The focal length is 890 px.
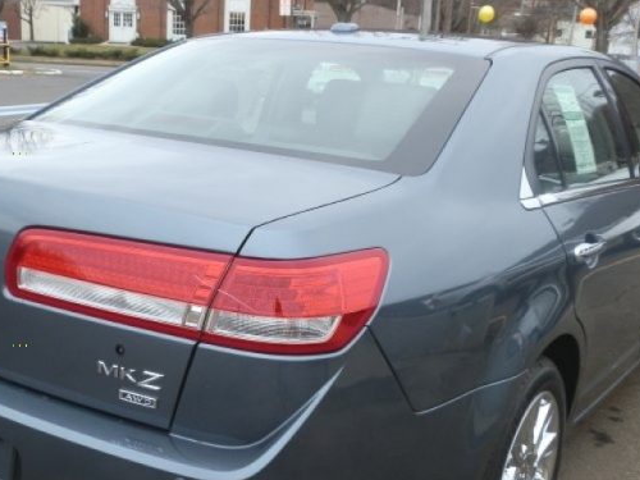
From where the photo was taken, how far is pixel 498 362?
2.29 meters

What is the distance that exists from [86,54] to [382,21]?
21.0m

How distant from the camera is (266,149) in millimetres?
2592

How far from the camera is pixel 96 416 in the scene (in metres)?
1.99

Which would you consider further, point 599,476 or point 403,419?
point 599,476

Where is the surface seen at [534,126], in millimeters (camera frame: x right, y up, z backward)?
(653, 346, -2780)

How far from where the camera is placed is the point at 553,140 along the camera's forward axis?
9.55 feet

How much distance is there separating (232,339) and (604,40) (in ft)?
89.6

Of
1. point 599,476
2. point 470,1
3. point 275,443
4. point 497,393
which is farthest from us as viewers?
point 470,1

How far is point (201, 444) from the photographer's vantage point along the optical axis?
188 centimetres

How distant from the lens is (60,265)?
1.99m

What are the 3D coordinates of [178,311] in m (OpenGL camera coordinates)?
(-0.30, -0.15, -1.87)

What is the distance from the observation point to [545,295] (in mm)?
2526

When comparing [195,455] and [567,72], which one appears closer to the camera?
[195,455]

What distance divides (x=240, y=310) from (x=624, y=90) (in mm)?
2490

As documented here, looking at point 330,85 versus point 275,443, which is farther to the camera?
point 330,85

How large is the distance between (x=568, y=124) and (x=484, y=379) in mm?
1203

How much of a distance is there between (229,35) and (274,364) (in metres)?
2.11

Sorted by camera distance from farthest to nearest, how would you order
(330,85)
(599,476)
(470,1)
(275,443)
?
(470,1) > (599,476) > (330,85) > (275,443)

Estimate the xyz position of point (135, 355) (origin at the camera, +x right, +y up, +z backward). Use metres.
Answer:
(-0.40, -0.25, -1.92)

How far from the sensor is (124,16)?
215 ft

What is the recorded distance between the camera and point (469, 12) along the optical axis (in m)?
41.3

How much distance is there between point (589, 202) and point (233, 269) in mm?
1552
